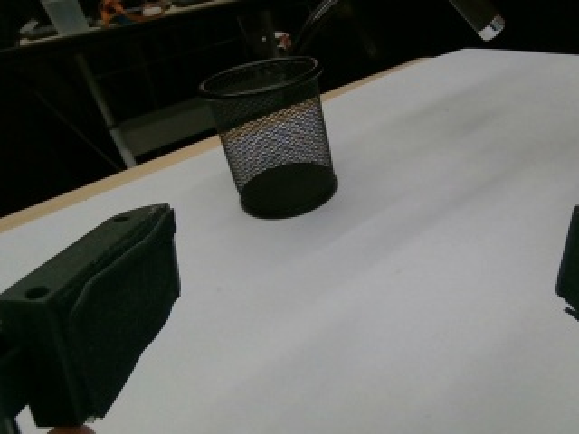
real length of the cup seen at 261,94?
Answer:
Around 12.2 centimetres, longest side.
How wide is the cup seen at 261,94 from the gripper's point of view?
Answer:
Something like 7.5 centimetres.
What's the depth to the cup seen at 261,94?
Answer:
The depth is 25.2 centimetres.
